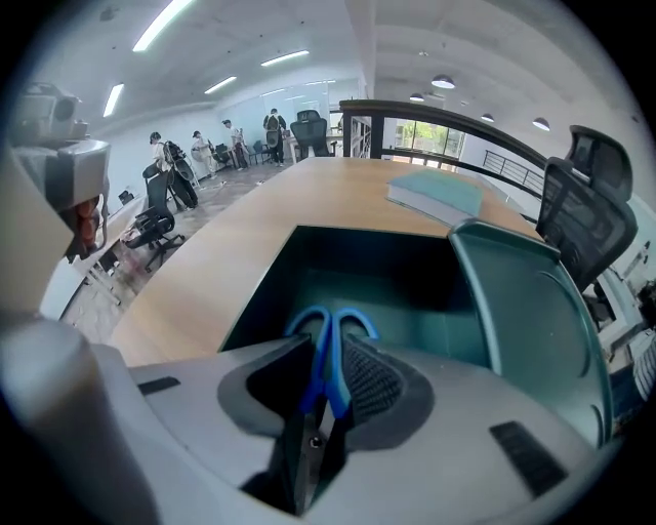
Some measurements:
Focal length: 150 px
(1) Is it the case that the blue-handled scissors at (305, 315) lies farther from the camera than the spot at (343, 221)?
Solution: No
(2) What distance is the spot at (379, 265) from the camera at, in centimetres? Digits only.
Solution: 13
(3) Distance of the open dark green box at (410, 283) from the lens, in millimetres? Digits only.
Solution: 135
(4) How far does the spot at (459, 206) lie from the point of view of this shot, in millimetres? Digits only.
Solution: 195
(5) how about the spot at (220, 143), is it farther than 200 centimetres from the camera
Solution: Yes
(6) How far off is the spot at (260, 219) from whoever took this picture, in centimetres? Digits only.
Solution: 25
